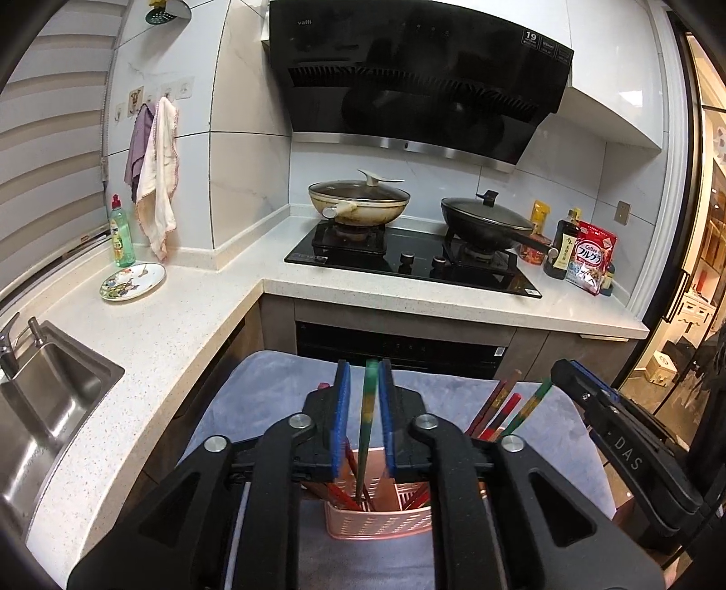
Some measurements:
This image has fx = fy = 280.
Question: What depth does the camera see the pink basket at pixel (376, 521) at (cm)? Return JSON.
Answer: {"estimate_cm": 19.0}

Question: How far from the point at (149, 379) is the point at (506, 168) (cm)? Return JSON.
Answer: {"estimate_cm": 126.2}

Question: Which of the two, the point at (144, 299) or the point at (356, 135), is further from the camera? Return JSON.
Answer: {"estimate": "point at (356, 135)"}

